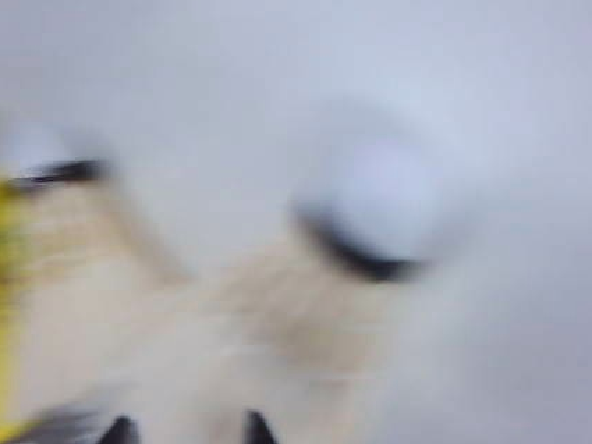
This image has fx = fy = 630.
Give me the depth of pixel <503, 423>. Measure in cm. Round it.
Maybe 16 cm.

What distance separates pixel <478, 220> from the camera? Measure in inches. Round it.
Its depth is about 5 in.

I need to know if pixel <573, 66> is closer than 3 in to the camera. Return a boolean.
false

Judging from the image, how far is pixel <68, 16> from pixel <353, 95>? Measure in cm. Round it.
Looks like 9 cm.

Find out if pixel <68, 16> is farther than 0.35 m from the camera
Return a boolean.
false

